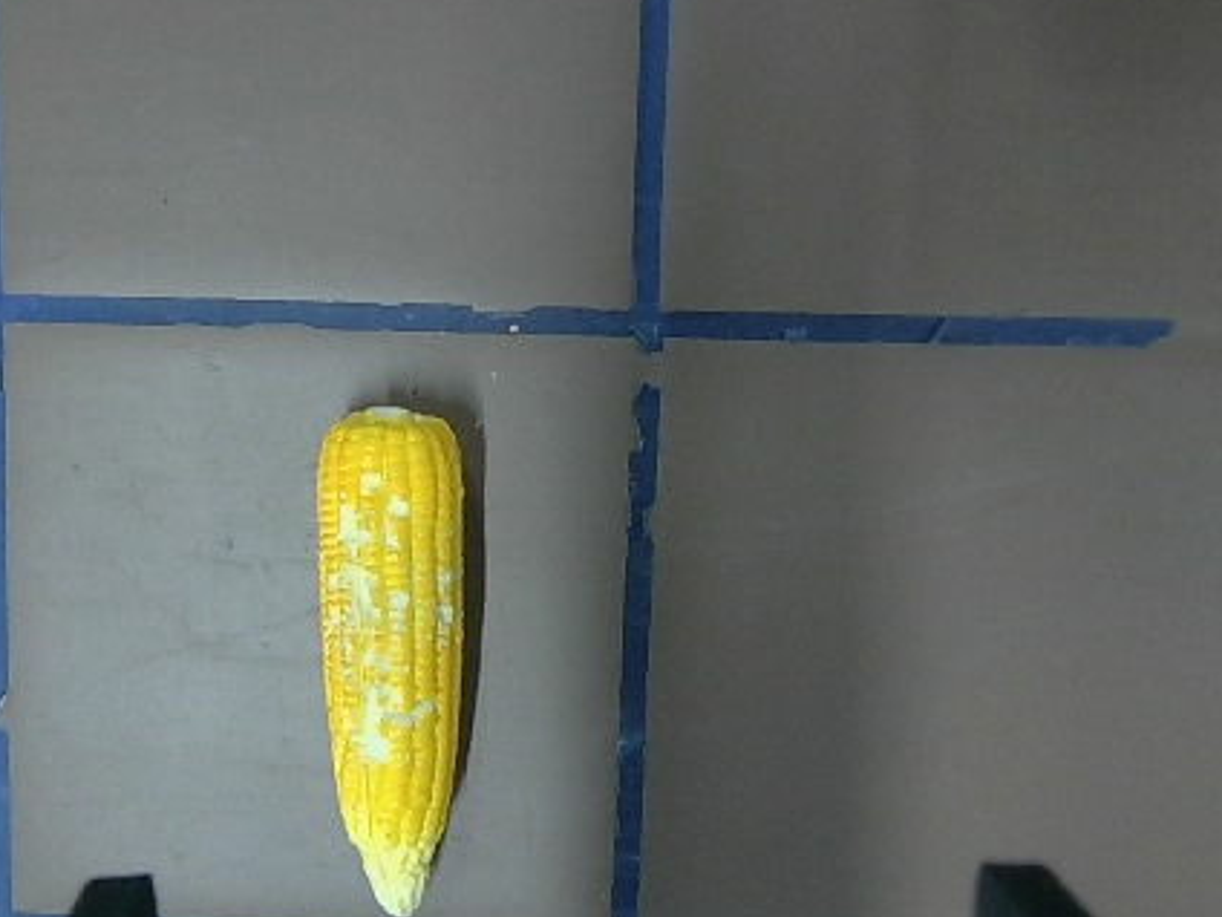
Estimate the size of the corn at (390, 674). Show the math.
Physical size ~ 20.4 cm
Endpoints: (390, 408), (390, 912)
Apparent size = 912 - 408 = 504 px
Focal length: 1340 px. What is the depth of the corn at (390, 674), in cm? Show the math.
Distance from the camera = focal length * physical size / apparent size = 1340 * 20.4 / 504 = 54.2 cm
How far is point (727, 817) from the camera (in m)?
0.56
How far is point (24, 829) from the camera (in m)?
0.57
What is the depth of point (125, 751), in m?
0.57
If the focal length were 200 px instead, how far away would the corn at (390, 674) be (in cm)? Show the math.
Distance from the camera = focal length * physical size / apparent size = 200 * 20.4 / 504 = 8.1 cm
